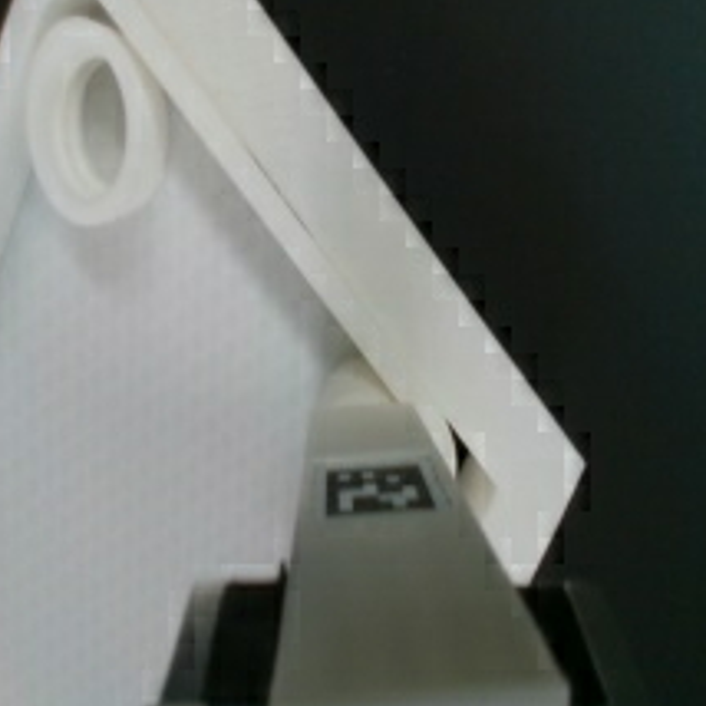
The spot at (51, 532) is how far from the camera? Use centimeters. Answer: 19.4 centimeters
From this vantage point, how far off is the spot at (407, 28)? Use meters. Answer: 0.172 meters
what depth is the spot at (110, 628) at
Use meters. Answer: 0.199 meters
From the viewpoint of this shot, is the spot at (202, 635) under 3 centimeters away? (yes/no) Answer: No
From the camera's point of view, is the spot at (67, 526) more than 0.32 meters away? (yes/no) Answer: No
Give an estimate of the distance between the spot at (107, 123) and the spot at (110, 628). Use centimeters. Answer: 10.5 centimeters
